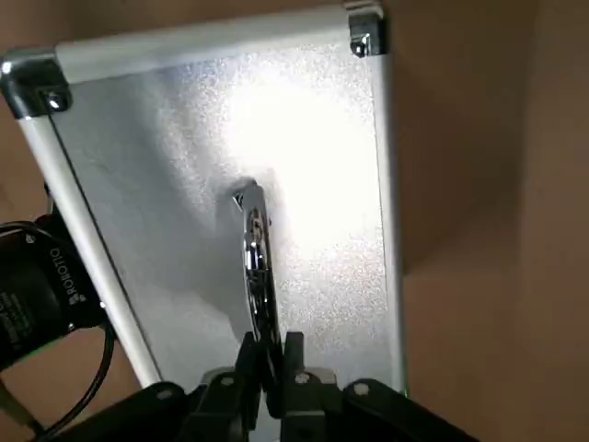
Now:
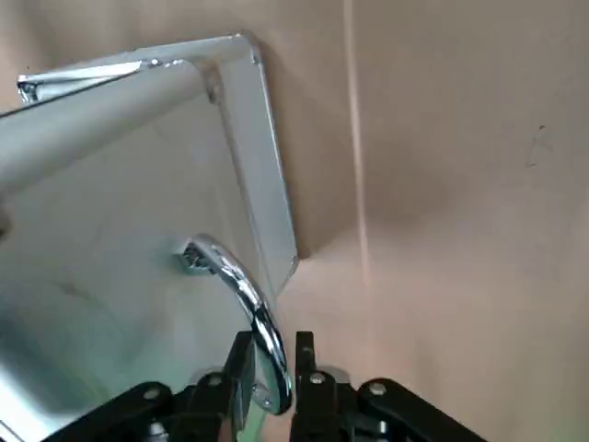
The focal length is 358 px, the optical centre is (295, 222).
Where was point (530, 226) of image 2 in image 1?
out of view
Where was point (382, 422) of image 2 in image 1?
on the gripper
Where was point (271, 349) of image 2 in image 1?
moved
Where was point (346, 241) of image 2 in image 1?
[455, 247]
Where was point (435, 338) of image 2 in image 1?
[558, 347]
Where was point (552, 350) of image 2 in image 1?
out of view
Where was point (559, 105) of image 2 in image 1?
out of view
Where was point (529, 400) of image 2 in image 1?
out of view
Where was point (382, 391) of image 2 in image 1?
on the gripper
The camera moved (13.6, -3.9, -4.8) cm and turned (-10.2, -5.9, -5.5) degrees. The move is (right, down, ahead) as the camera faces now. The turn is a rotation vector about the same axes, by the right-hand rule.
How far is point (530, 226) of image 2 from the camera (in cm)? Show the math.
Match in image 1: out of view, so can't triangulate
Depth ≈ 28.3 cm
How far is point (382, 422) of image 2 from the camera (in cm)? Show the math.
Match in image 1: it moves with the camera, so can't triangulate
Depth ≈ 9.5 cm
